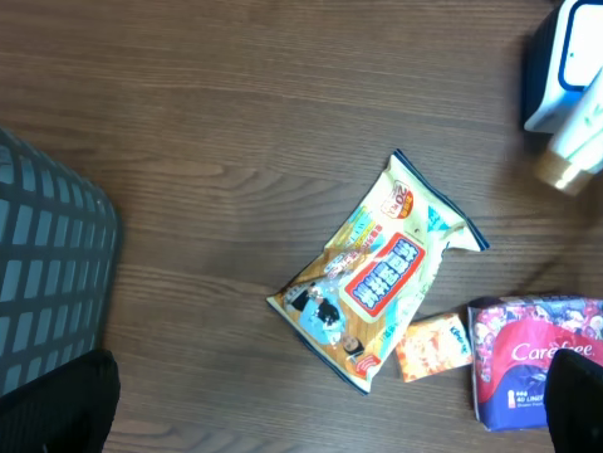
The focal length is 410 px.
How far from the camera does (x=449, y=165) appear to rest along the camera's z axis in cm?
45.3

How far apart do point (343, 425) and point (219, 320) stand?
174 millimetres

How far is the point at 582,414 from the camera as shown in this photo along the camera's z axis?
0.242ft

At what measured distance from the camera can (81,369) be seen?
3.25 inches

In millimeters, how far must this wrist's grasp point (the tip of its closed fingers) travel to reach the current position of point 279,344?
360

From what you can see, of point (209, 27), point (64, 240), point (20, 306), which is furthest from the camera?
point (209, 27)

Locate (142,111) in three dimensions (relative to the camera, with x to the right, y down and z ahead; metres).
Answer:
(-0.180, -0.131, 0.473)

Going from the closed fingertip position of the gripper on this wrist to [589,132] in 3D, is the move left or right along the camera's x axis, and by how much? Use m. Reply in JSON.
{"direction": "right", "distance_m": 0.244}

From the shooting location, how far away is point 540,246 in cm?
44.0

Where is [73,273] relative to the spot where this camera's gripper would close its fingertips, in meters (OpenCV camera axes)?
(-0.197, 0.006, 0.260)

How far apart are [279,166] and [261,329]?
0.588 feet

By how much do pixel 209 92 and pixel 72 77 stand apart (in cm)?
15.9

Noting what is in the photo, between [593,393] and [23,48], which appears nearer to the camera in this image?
[593,393]

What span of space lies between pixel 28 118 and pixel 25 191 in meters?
0.26

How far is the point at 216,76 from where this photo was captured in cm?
47.4

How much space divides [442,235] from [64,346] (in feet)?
1.18

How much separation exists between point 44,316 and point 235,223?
0.648 ft

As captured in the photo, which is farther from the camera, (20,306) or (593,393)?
(20,306)

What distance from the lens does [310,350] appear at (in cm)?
43.9

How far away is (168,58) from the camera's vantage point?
1.569 ft

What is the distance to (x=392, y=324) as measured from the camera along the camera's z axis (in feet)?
1.28

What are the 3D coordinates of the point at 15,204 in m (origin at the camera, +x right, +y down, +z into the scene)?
(-0.179, -0.014, 0.264)

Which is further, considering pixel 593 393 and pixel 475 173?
pixel 475 173

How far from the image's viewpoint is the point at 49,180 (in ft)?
1.00

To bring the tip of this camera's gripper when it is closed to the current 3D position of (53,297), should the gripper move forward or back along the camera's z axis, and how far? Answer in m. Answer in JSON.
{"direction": "forward", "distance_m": 0.234}

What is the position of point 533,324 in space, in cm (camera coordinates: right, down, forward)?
(22.3, 9.4, 37.9)

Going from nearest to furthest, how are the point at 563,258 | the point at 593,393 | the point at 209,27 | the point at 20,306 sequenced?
the point at 593,393
the point at 20,306
the point at 563,258
the point at 209,27
